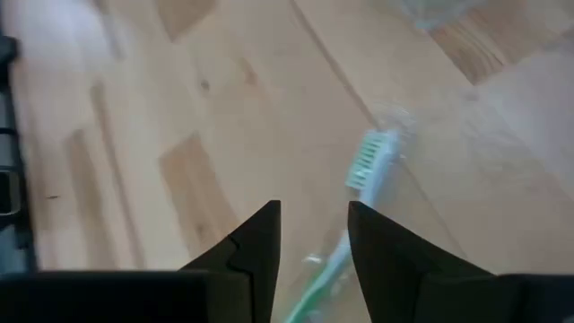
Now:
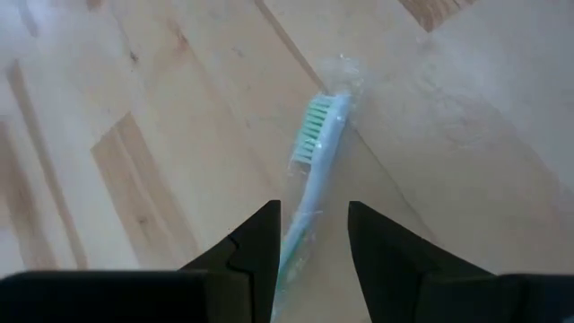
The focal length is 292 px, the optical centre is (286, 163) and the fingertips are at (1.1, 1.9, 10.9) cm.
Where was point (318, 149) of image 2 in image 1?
[370, 177]
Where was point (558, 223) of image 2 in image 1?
out of view
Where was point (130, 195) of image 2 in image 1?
[190, 204]
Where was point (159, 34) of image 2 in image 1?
[229, 68]
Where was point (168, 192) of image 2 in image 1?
[226, 205]
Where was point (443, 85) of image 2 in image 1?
[485, 130]
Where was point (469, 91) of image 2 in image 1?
[509, 138]
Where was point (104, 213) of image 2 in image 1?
[164, 219]
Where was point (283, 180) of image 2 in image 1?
[336, 203]
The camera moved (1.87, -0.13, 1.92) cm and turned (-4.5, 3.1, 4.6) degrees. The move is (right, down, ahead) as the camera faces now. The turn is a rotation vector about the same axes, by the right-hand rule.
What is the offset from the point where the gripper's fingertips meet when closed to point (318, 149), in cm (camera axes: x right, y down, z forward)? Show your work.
Match in image 1: (370, 177)
Lens distortion: small
Without the rotation = (370, 177) rotated by (4.5, -3.1, -4.6) degrees = (353, 148)
Disparity in x = 353 − 318 = 35 px
Pixels from centre = 353 − 286 = 67 px
Depth = (focal length × move right − pixels from centre × move ahead) ÷ disparity = (292 × 1.87 − 67 × 1.92) ÷ 35 = (546.04 − 128.64) ÷ 35 = 417.4 ÷ 35 = 11.9 cm
Right of the camera = (x − centre x) × depth ÷ focal length = (318 − 286) × 11.9 ÷ 292 = 1.3 cm
Down from the camera = (y − centre y) × depth ÷ focal length = (149 − 163) × 11.9 ÷ 292 = -0.6 cm
From the fingertips = (right, down, depth) − fingertips = (1.3, -0.6, 11.9) − (1.1, 1.9, 10.9) = (0.2, -2.5, 1.0) cm
Between the fingers? no
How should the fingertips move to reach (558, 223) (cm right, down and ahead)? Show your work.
Match in image 1: out of view, so can't triangulate
Depth by eye ≈ 9.4 cm
Right of the camera = (x − centre x) × depth ÷ focal length = (558 − 286) × 9.4 ÷ 292 = 8.8 cm
Down from the camera = (y − centre y) × depth ÷ focal length = (223 − 163) × 9.4 ÷ 292 = 1.9 cm
From the fingertips = (right, down, depth) − fingertips = (8.8, 1.9, 9.4) − (1.1, 1.9, 10.9) = (7.7, 0.0, -1.5) cm
Between the fingers? no
